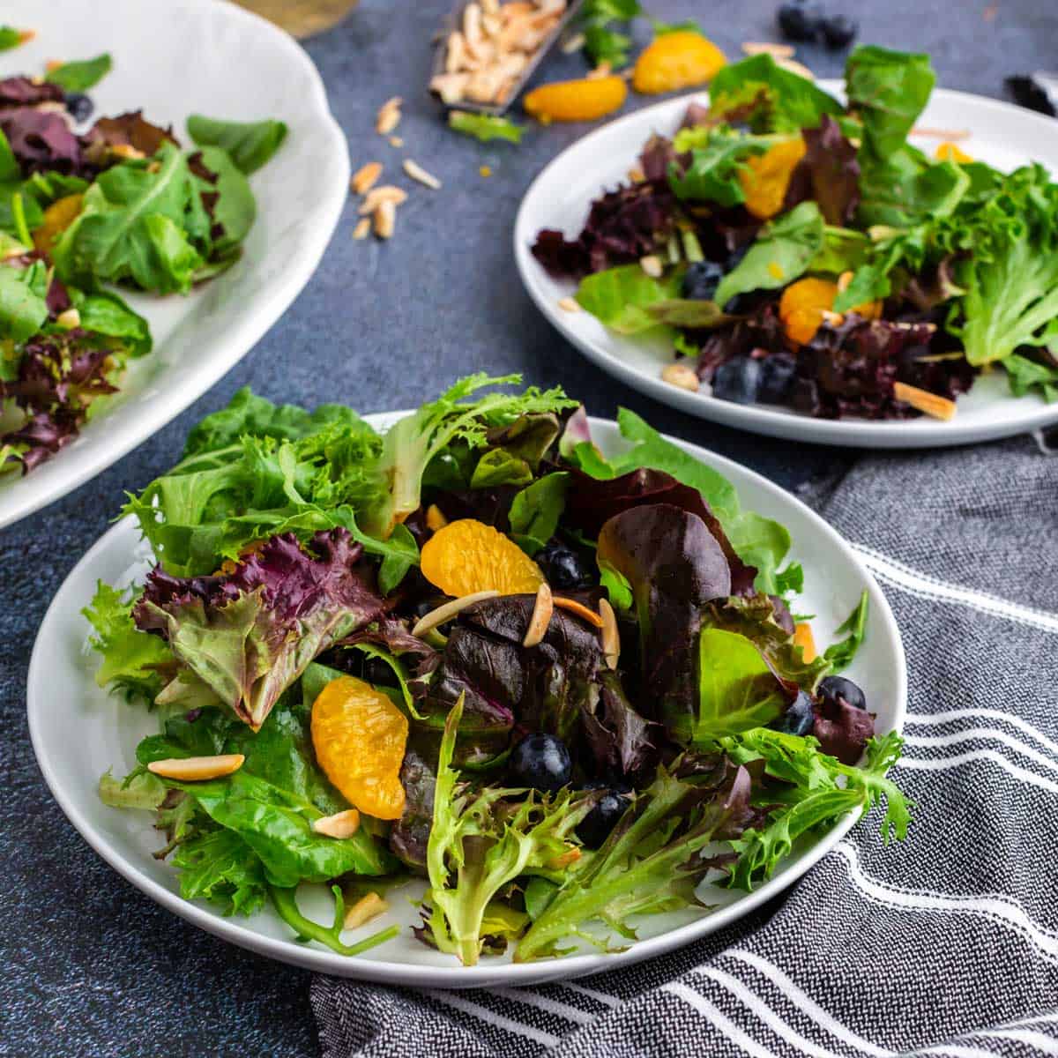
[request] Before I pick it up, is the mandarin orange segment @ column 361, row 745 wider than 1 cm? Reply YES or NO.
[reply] YES
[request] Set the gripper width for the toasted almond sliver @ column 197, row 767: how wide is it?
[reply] Looks like 0.7 cm.
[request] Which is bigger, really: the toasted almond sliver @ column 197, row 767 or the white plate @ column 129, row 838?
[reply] The white plate, I'd say.
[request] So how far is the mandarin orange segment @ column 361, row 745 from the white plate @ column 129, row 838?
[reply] I get 7.1 cm.
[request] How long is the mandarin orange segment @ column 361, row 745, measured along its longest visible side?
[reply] Roughly 4.1 cm.
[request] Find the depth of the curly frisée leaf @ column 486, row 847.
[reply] Looks like 51.6 cm.
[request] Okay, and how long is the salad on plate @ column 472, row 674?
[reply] It measures roughly 22.7 cm.
